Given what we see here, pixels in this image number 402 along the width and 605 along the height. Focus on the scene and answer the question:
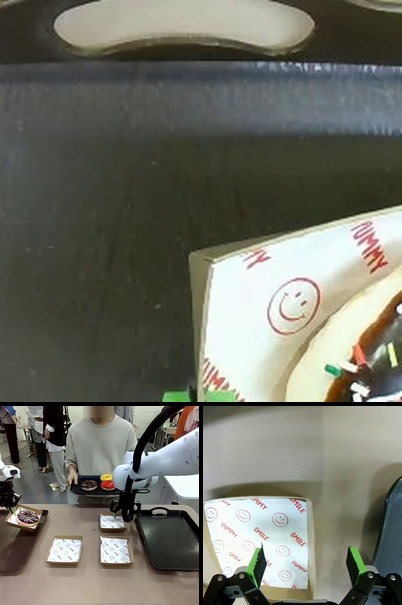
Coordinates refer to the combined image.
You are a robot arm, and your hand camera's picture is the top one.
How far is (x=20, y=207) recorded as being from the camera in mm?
228

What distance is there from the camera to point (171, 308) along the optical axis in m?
0.239

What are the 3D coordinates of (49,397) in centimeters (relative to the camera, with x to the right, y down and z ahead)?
(-6.2, 7.9, 24.5)

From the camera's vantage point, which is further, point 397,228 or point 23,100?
point 23,100

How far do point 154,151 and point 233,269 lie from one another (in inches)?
3.48

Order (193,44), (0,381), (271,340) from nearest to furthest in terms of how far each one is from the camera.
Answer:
(271,340) → (193,44) → (0,381)

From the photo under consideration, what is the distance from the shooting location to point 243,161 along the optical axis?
0.753 ft

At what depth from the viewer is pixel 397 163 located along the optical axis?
0.233m

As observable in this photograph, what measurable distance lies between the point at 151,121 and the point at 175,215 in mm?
36

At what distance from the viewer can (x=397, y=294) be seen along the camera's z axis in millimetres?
154

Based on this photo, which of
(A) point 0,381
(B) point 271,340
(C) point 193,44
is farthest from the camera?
(A) point 0,381

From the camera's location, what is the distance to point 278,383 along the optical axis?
162mm

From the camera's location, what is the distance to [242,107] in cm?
22.5

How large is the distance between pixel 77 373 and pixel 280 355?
0.368ft

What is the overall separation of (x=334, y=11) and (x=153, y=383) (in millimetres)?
156

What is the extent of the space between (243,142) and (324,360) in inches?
3.85

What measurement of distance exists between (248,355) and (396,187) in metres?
0.109

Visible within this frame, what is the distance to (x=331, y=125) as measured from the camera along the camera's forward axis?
9.00 inches

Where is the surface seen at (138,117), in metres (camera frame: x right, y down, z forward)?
(-0.022, -0.030, 0.224)

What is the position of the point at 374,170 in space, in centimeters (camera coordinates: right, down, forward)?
(6.5, -1.2, 23.3)

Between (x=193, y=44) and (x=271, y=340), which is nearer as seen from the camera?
(x=271, y=340)

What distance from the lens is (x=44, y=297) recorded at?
235 millimetres
